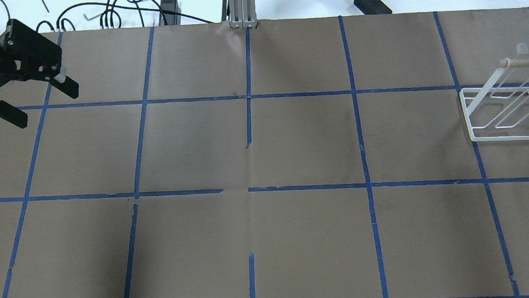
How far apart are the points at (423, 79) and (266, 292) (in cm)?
61.3
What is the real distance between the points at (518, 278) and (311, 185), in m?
0.42
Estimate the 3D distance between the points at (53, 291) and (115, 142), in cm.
34.4
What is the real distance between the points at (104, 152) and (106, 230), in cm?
18.4
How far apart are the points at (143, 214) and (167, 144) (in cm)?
17.2
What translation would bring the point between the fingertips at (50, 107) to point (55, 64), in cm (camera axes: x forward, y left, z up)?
-7.4, -3.9, 3.0
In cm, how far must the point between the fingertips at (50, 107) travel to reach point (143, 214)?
37.9
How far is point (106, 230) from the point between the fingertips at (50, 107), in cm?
38.8
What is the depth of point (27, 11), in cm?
125.2
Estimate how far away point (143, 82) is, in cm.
101.8
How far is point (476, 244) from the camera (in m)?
0.81
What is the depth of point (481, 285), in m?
0.78
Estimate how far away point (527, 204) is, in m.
0.84
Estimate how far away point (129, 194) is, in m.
0.90
